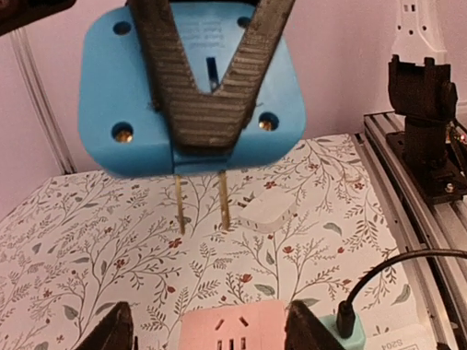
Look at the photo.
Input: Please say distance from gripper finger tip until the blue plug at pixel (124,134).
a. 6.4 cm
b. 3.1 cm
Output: a. 6.4 cm
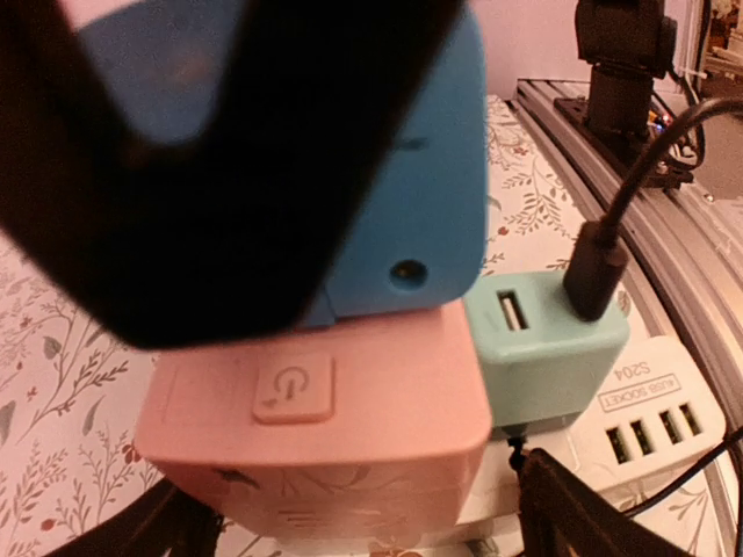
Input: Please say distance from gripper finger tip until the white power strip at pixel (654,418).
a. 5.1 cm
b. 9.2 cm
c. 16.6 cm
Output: b. 9.2 cm
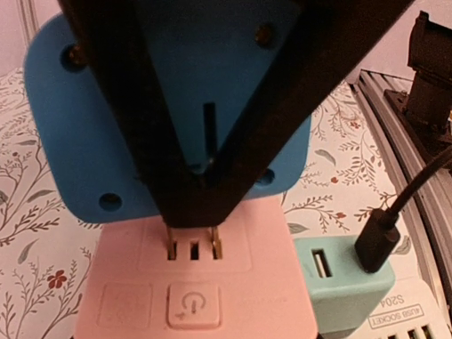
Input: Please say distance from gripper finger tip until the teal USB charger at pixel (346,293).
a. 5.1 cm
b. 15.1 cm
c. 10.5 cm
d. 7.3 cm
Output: a. 5.1 cm
